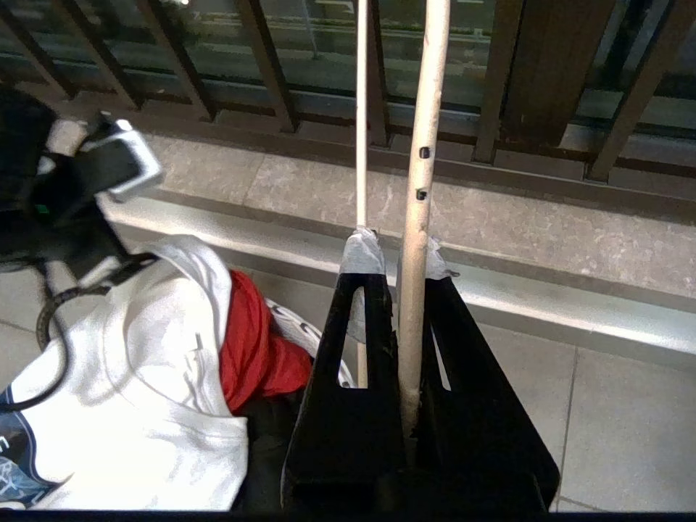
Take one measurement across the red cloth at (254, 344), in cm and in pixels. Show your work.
Actual size ~ 12.8 cm
Endpoints: (232, 286), (273, 394)
Size in the image = sqrt((273 - 232)**2 + (394 - 286)**2) = 116 px
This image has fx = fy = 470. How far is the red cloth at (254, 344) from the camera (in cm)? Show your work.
Depth = focal length * actual size / size in the image = 470 * 12.8 / 116 = 51.9 cm
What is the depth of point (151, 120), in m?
0.704
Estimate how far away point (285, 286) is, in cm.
91.2
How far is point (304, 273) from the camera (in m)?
0.884
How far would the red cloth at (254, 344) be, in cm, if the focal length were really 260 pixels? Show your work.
Depth = focal length * actual size / size in the image = 260 * 12.8 / 116 = 28.7 cm
